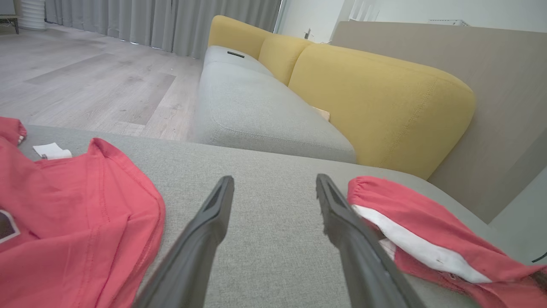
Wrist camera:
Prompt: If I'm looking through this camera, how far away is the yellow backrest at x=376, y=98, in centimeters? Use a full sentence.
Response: Relative to the camera, the yellow backrest at x=376, y=98 sits at a depth of 80.5 cm.

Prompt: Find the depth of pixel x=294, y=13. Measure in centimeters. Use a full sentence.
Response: Relative to the camera, pixel x=294, y=13 sits at a depth of 258.6 cm.

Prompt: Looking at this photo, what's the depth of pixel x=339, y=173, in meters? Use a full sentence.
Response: The z-distance from the camera to pixel x=339, y=173 is 0.459 m.

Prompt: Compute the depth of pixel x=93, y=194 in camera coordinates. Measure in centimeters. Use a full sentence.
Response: From the lens, pixel x=93, y=194 is about 21.4 cm away.

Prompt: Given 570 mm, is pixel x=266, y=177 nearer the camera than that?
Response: Yes

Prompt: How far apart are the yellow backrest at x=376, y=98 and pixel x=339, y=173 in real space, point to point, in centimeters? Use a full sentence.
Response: Measured point to point, the yellow backrest at x=376, y=98 and pixel x=339, y=173 are 51.1 cm apart.

